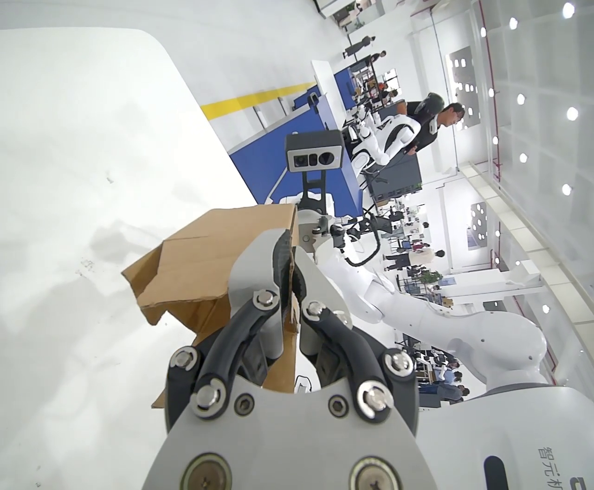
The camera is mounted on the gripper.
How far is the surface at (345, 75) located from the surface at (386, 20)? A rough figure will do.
512 centimetres
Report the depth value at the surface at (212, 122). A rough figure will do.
156 centimetres
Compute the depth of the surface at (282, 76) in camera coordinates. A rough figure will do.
277 centimetres
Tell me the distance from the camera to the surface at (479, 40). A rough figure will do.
476 centimetres
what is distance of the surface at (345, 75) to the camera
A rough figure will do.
238 centimetres
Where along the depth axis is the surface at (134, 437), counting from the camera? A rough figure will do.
28 centimetres
